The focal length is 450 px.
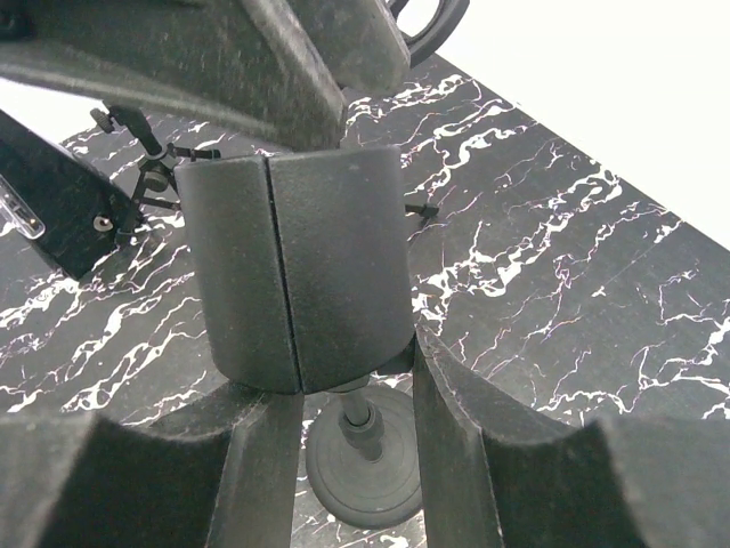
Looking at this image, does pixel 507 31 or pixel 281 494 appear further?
pixel 507 31

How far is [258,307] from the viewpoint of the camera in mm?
73

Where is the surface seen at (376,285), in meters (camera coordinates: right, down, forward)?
(0.002, 0.001, 0.078)

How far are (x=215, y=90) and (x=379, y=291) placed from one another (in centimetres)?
5.8

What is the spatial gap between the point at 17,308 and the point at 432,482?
1.777ft

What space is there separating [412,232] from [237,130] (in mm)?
388

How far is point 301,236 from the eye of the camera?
0.069 metres

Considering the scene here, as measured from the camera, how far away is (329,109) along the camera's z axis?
92mm

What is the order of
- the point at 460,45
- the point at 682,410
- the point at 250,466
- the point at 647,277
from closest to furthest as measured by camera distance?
the point at 250,466 → the point at 682,410 → the point at 647,277 → the point at 460,45

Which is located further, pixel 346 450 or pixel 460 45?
pixel 460 45

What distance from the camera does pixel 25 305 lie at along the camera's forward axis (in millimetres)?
476

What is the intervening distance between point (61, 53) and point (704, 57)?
466mm

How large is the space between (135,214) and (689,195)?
58.5 cm

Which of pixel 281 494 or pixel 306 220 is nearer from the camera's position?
pixel 306 220

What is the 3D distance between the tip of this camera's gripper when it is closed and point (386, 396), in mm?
257

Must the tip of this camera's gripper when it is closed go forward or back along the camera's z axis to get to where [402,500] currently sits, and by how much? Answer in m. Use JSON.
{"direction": "forward", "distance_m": 0.201}

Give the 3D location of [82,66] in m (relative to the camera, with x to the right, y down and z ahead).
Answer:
(-0.061, -0.046, 0.096)

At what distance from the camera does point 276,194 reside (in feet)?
0.216

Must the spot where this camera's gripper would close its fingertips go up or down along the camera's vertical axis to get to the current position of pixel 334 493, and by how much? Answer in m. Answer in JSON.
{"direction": "down", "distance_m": 0.153}

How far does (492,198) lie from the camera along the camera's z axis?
49.2 centimetres

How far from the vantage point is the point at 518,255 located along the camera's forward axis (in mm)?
453

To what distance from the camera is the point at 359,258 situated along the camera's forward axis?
75 millimetres

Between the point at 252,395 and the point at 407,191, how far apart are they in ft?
1.449

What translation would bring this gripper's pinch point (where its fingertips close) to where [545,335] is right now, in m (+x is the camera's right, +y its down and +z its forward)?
(0.166, 0.032, 0.259)

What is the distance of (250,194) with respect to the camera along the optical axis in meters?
0.066

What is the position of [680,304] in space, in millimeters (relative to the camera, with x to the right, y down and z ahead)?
(293, 24, 411)

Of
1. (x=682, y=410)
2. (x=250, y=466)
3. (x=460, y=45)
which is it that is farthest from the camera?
(x=460, y=45)
